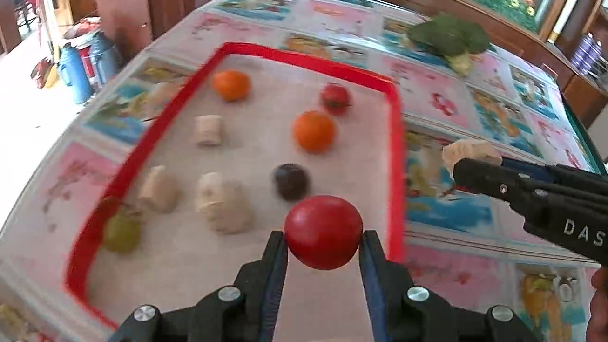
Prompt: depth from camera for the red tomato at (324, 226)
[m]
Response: 0.109 m or so.

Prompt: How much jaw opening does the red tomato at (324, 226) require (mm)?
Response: Something like 31 mm.

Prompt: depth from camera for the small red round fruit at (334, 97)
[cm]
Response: Depth: 26.4 cm.

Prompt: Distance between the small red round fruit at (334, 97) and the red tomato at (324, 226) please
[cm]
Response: 17.8 cm

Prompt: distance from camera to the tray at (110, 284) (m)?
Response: About 0.139 m.

